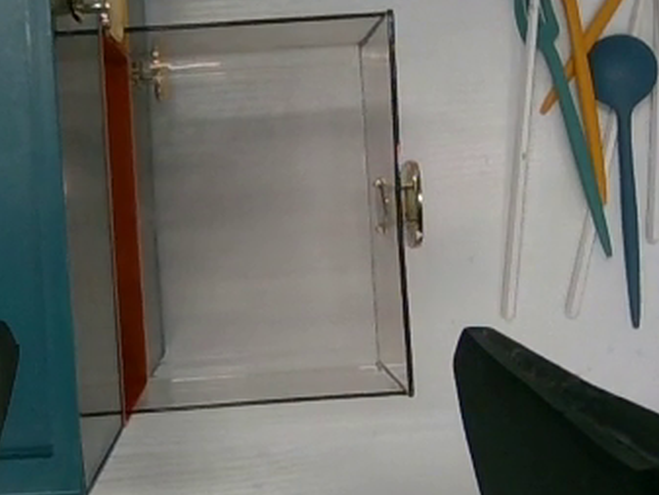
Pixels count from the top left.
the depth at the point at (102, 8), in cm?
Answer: About 25 cm.
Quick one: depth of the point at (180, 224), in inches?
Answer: Close to 18 in.
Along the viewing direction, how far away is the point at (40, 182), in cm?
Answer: The depth is 22 cm.
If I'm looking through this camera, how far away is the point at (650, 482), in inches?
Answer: Somewhere near 3 in.
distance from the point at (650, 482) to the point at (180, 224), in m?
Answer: My estimate is 0.39 m.
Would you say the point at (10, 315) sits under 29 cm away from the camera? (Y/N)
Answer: Y
